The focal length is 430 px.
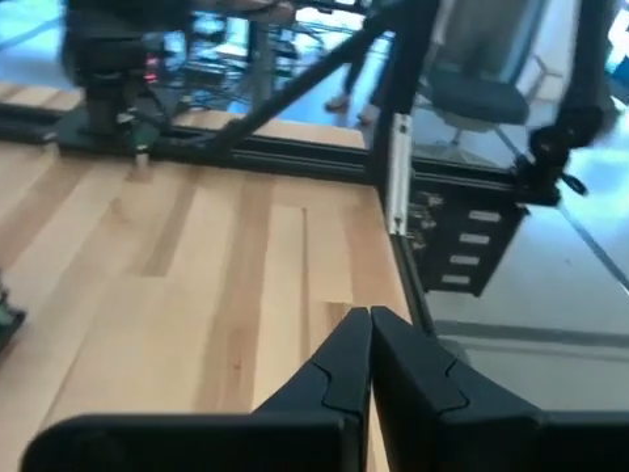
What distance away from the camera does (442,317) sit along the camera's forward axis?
154.3cm

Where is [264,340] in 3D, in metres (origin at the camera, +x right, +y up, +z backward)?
(-0.041, -0.086, -0.353)

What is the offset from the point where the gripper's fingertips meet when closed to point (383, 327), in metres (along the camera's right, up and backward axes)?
(-0.001, 0.001, 0.019)

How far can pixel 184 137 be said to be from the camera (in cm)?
57.9

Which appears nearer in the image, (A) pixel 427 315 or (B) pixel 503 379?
(A) pixel 427 315

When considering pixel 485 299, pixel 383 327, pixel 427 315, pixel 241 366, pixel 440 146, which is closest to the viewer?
pixel 383 327

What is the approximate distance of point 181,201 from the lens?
494 millimetres

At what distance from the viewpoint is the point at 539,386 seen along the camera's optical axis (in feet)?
4.44

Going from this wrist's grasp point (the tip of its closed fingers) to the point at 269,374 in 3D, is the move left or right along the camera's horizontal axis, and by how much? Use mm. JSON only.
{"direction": "left", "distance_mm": 50}

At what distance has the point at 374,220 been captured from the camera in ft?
1.70

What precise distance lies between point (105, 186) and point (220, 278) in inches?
7.96

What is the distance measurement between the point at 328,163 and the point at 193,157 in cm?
17.8

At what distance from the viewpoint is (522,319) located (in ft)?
5.23

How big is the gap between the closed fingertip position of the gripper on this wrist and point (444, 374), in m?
0.04

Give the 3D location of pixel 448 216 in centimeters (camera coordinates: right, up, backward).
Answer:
(19.6, 2.8, -60.9)

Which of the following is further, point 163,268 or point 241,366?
point 163,268

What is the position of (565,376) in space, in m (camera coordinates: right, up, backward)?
(0.859, -0.482, -1.397)

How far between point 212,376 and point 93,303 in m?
0.12

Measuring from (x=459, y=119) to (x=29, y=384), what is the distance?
6.957 feet

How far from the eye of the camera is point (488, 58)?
219.4cm

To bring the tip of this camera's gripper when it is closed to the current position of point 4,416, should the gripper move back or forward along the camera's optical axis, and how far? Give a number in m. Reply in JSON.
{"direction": "forward", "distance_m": 0.169}

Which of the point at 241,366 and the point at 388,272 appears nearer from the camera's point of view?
the point at 241,366

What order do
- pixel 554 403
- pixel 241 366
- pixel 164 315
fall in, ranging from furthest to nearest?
pixel 554 403, pixel 164 315, pixel 241 366

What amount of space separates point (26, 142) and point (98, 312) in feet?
1.04

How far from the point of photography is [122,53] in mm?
488

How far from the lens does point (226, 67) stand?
2.80 metres

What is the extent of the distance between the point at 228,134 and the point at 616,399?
1.53m
